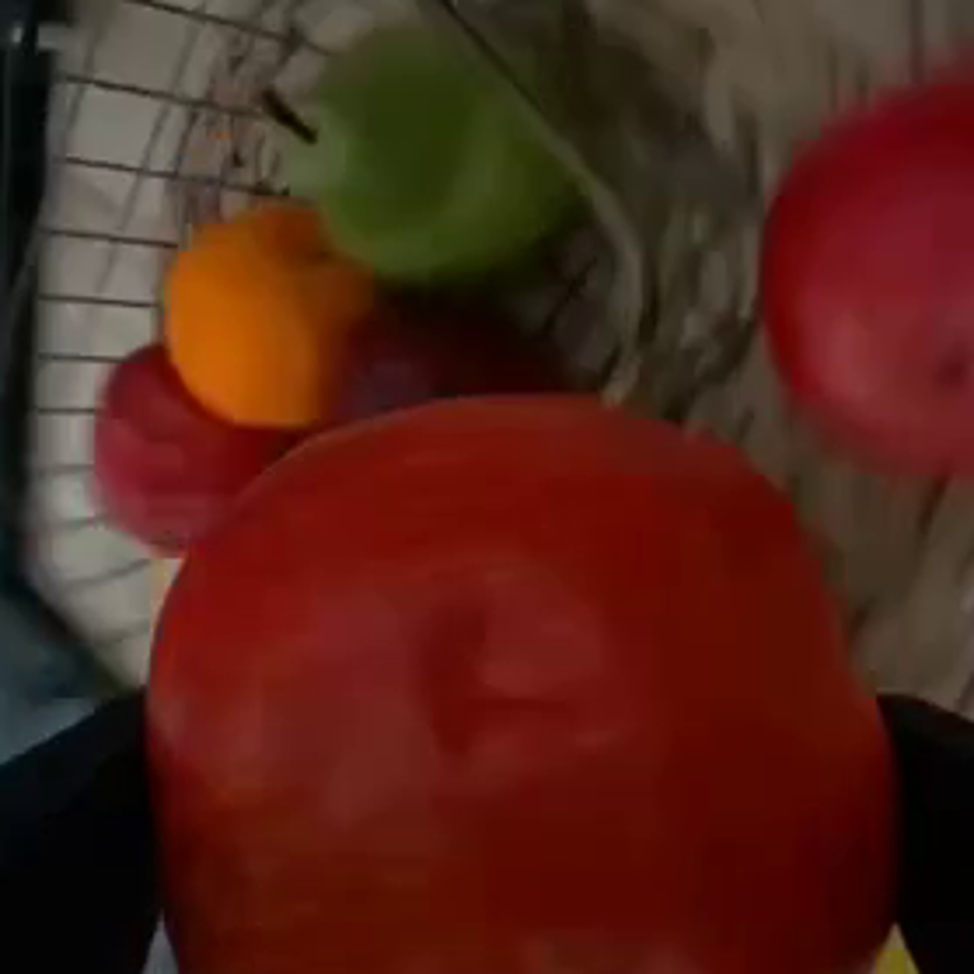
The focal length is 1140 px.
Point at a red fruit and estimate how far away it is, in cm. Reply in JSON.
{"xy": [518, 741], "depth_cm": 7.9}
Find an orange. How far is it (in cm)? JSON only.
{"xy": [270, 301], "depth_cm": 34.6}
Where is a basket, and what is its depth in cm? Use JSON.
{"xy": [225, 1], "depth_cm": 43.9}
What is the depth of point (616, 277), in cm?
32.8
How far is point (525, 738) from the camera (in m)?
0.079
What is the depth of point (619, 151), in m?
0.316
